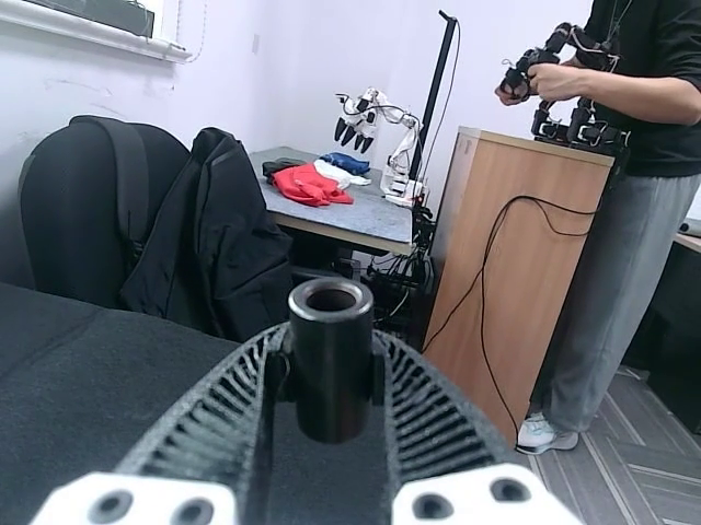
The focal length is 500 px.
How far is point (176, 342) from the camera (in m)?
0.53
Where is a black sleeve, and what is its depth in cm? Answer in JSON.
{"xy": [331, 366], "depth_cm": 11.7}
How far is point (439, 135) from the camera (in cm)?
213.0
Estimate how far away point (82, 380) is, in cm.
44.7
